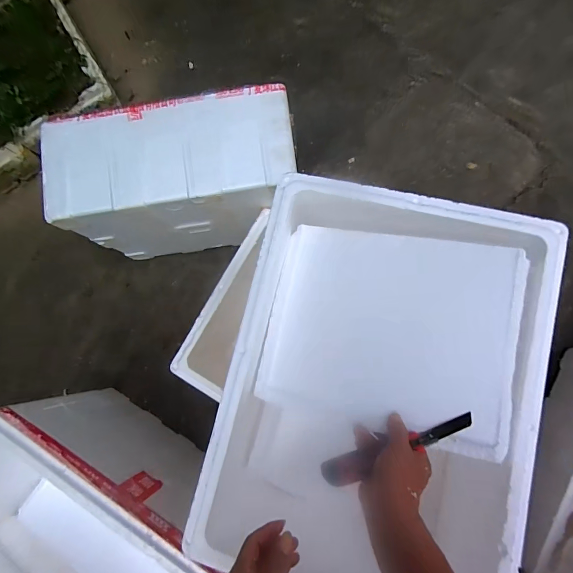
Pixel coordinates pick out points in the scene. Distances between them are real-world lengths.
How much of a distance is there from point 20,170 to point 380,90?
123.1cm

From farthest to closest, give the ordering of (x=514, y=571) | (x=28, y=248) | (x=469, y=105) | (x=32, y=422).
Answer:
1. (x=28, y=248)
2. (x=469, y=105)
3. (x=32, y=422)
4. (x=514, y=571)

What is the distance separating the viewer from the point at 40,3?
1.181m

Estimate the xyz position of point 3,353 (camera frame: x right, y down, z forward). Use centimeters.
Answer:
(-95.9, 22.8, 123.6)

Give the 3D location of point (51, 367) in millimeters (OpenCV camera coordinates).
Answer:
(-779, 269, 1208)

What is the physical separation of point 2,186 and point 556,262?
4.982 feet

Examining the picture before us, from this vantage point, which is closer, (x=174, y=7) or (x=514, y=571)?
(x=514, y=571)

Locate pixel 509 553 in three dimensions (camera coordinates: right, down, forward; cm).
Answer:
(28.3, 33.8, 46.3)

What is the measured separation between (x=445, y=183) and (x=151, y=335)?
3.492 ft

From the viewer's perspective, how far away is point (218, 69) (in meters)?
1.317

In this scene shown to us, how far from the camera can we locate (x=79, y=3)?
1368 mm

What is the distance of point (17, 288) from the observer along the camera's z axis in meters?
1.285

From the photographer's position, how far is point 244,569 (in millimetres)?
398

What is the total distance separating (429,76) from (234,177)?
855 millimetres

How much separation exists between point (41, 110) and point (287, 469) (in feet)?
4.041

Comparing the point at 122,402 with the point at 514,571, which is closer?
the point at 514,571

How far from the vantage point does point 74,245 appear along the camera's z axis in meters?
1.276

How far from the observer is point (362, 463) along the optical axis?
18.04 inches

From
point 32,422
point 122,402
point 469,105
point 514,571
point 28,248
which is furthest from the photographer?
point 28,248

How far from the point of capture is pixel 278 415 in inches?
29.16

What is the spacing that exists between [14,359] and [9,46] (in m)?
0.980

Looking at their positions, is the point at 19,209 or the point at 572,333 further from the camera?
the point at 19,209

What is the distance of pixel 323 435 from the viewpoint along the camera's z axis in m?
0.740
